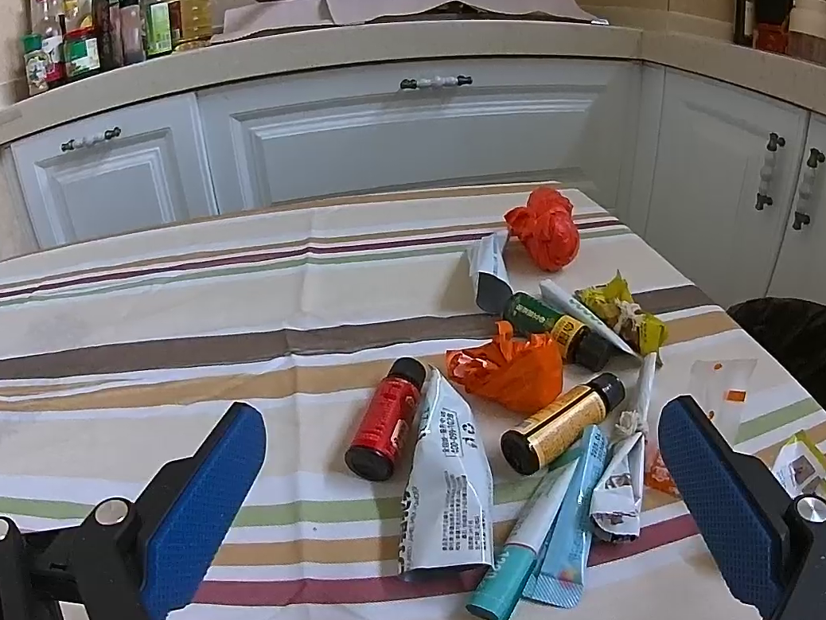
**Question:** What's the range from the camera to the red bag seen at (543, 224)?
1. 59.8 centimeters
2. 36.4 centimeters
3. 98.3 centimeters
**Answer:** 2

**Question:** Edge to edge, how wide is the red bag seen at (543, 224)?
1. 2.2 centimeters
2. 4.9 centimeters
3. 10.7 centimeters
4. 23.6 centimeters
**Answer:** 2

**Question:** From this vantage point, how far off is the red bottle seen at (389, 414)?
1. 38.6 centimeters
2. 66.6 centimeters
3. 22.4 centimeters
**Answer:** 3

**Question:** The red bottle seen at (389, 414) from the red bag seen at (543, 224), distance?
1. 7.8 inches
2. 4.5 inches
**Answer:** 1

